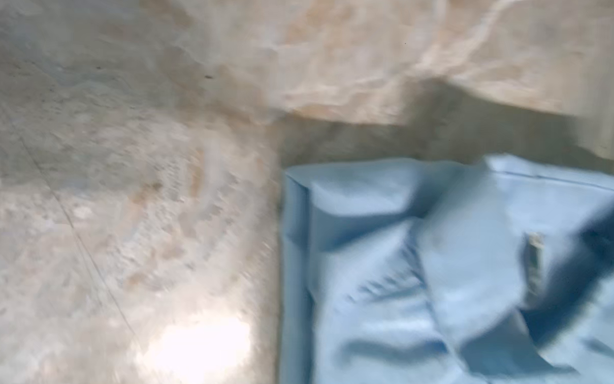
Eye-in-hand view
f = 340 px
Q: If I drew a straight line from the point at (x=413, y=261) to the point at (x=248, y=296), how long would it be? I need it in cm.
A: 7.7
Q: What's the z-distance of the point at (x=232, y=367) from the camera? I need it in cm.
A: 16.3
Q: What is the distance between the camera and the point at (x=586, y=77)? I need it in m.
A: 0.229
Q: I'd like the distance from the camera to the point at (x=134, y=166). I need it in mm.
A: 131
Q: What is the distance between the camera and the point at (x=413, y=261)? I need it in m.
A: 0.145
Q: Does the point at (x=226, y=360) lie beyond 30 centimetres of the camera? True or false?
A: False.
